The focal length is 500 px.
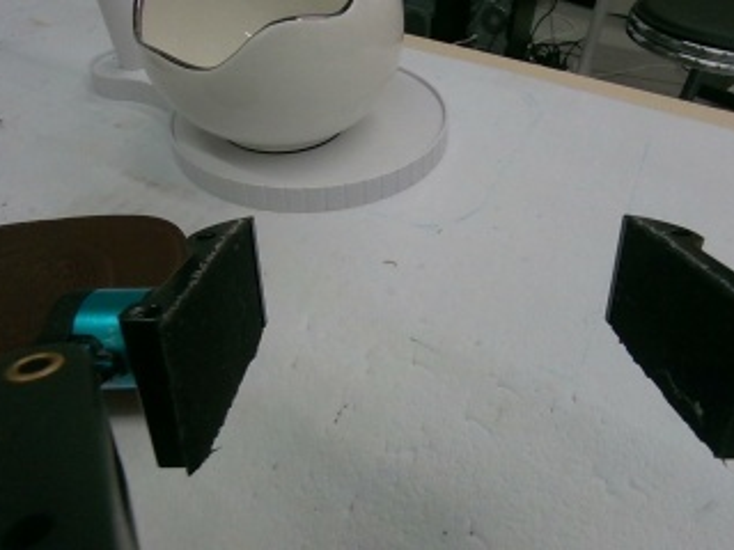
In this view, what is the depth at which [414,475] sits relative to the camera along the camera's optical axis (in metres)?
0.163

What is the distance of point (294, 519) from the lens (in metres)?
0.154

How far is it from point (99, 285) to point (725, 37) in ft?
3.133

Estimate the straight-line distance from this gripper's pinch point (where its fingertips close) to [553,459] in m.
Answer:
0.091

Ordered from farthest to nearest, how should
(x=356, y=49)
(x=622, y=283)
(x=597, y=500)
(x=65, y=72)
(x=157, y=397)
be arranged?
1. (x=65, y=72)
2. (x=356, y=49)
3. (x=597, y=500)
4. (x=622, y=283)
5. (x=157, y=397)

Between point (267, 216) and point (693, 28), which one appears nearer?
point (267, 216)

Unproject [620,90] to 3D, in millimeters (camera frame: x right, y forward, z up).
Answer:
(199, 378, 145)

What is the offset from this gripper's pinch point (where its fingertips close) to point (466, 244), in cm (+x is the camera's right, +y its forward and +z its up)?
(3.3, 13.0, 2.2)

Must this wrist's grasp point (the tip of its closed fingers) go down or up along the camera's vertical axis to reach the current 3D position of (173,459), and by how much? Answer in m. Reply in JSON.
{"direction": "down", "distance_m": 0.022}

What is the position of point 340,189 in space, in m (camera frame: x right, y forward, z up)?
(-0.013, 0.255, 0.044)

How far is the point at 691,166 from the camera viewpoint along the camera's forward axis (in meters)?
0.287

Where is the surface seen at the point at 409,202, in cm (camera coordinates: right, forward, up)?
(2.3, 26.3, 3.8)

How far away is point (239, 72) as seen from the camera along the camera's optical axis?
214 millimetres

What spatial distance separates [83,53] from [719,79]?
2.022 m

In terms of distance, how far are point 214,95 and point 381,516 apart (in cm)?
18.5

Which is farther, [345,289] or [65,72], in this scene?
[65,72]

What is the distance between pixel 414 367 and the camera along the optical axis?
19.2 centimetres

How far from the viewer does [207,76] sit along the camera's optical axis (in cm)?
21.8

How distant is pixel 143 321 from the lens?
0.072 m

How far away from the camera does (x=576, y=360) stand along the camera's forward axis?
0.193 m

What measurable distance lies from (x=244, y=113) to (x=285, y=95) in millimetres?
23

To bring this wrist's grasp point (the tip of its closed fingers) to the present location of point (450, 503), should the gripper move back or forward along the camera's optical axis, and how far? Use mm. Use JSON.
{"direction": "forward", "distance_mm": 45}

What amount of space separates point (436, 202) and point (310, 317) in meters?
0.098

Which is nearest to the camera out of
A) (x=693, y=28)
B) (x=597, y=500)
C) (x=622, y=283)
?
(x=622, y=283)

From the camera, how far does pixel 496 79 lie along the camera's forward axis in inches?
14.53

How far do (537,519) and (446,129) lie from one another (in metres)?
0.216
